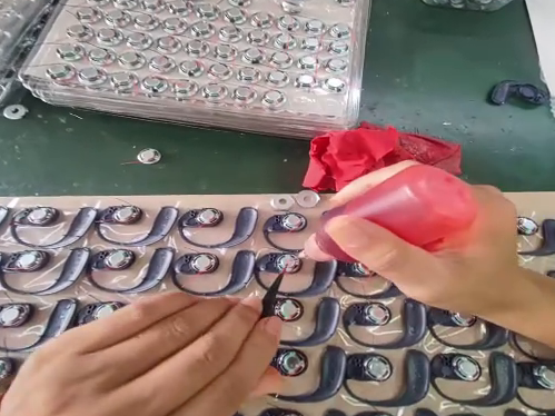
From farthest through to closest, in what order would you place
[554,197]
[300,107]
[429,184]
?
[554,197] → [300,107] → [429,184]

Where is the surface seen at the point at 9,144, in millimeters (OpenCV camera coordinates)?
(-200, -64, 258)

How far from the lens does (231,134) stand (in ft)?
0.874

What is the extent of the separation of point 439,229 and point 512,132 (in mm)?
221

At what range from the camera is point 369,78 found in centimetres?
28.2

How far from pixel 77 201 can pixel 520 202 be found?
0.332 m

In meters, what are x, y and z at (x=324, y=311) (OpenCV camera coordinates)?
(0.031, 0.087, 0.241)

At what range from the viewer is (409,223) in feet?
0.446

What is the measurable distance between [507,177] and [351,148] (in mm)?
152

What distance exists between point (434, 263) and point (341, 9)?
0.234 metres

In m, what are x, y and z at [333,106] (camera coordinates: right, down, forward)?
(0.037, -0.089, 0.216)

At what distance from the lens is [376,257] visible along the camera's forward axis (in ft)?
0.468

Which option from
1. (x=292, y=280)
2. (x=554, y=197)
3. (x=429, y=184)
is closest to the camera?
(x=429, y=184)

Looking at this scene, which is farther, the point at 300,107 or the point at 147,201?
the point at 147,201

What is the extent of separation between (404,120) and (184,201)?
19.8cm

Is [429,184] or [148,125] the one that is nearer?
[429,184]

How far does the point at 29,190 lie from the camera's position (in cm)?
25.2

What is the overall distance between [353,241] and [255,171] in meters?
0.144

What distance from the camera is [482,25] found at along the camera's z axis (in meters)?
0.303

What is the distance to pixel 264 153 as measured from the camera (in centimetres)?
26.7

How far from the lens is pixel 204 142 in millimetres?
266

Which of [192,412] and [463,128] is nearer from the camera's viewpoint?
[192,412]

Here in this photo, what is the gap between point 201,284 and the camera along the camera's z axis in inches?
9.57
